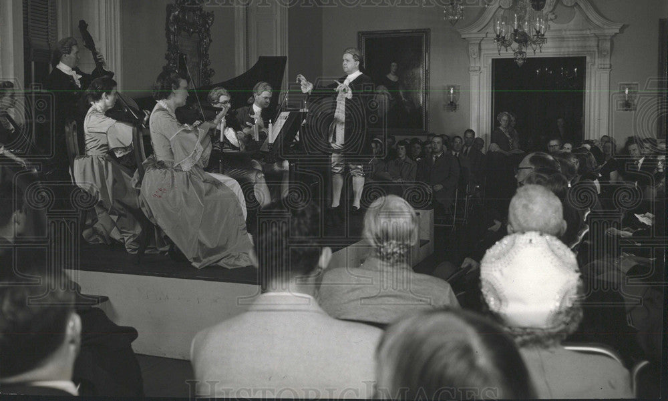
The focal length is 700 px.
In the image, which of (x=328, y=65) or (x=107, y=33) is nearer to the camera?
(x=107, y=33)

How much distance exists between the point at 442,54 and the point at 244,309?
28.4 ft

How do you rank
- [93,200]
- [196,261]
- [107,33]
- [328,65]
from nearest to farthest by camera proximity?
[196,261] → [93,200] → [107,33] → [328,65]

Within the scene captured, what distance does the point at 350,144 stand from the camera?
18.6 feet

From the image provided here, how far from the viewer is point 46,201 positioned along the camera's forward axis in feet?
16.5

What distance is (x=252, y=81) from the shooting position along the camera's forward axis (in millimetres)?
7789

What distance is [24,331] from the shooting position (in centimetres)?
160

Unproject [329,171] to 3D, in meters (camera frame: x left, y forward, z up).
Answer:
(0.03, 5.61, 0.23)

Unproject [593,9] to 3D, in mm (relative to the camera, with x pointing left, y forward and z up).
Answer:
(-3878, 10414, 2855)

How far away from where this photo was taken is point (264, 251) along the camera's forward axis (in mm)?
2113

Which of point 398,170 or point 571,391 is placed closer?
point 571,391

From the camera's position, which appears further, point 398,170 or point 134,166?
point 398,170

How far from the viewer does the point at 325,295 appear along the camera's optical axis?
7.64 ft

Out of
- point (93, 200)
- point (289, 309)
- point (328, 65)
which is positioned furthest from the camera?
point (328, 65)

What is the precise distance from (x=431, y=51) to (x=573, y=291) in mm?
9635

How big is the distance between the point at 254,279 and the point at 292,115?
173 centimetres

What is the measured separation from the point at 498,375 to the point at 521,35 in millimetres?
8265

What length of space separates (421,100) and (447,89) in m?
0.44

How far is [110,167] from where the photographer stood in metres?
4.93

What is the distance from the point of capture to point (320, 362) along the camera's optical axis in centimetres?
183

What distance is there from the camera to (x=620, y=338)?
2.75 meters

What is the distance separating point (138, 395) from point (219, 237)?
5.03 feet

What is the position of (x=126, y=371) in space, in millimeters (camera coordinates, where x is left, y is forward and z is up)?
(797, 2678, -660)
